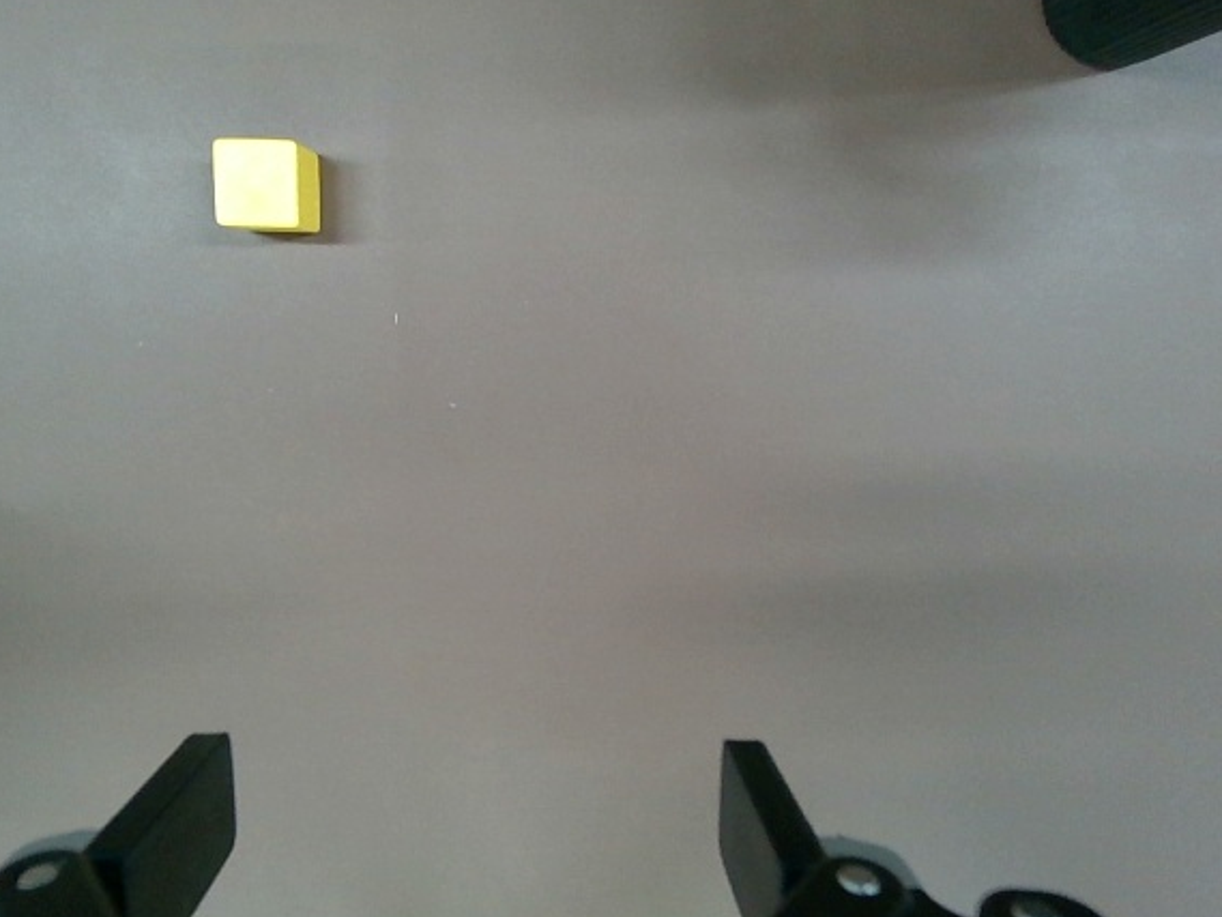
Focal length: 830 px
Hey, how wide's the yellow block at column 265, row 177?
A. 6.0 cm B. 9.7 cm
A
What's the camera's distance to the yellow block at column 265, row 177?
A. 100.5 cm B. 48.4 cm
B
